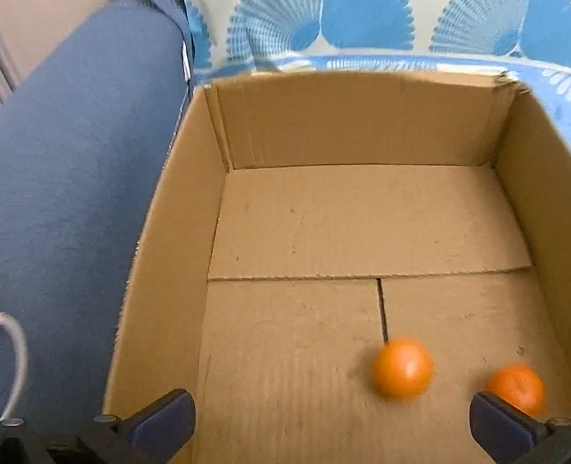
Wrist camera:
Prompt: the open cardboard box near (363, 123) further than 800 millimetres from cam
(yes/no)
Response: no

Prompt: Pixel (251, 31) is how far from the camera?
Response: Around 541 millimetres.

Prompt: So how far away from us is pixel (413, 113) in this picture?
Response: 352 millimetres.

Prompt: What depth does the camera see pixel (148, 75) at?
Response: Estimated at 428 millimetres.

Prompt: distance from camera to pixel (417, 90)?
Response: Somewhere near 334 millimetres.

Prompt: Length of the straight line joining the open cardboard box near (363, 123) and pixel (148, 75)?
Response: I'd say 241 millimetres.

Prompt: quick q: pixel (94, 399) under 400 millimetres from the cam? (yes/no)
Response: yes

